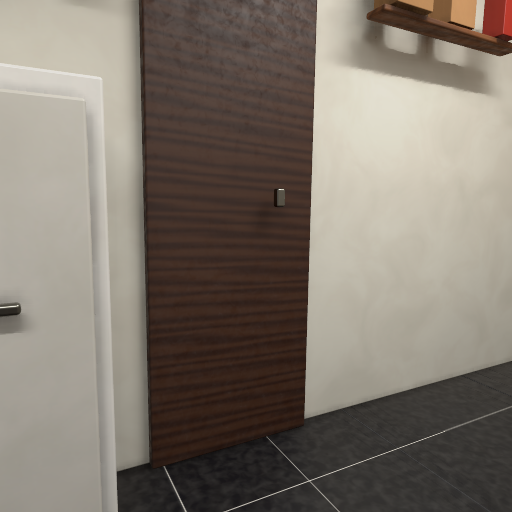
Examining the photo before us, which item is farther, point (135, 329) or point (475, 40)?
point (475, 40)

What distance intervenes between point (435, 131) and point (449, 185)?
1.089 feet

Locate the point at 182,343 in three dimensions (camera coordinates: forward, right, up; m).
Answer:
(1.735, -0.306, -0.365)

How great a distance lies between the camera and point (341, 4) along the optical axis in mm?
1947

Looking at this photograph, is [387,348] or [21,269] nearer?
[21,269]

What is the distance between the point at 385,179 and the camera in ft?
7.25

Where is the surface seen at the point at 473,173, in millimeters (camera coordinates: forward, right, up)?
(2537, 1326, 503)

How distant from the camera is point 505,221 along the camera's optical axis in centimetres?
274.7

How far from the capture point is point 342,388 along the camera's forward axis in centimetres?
225.5

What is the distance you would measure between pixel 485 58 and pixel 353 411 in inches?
85.92

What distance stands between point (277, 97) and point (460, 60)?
50.43 inches

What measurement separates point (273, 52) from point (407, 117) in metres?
0.88

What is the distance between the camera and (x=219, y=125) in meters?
1.69

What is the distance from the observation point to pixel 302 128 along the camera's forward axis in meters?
1.88

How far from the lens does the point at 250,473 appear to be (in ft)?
5.69

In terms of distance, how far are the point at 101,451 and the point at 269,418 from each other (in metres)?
0.94

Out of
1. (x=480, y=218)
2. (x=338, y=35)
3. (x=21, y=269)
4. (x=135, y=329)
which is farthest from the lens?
(x=480, y=218)

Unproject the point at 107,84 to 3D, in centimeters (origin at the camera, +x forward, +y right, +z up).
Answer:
(152.3, -54.4, 62.8)

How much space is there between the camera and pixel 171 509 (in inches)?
60.11

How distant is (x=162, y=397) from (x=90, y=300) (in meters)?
0.77

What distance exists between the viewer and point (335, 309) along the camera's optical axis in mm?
2163

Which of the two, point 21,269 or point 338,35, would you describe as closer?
point 21,269

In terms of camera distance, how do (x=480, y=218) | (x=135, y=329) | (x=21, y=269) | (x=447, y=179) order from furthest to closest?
(x=480, y=218)
(x=447, y=179)
(x=135, y=329)
(x=21, y=269)
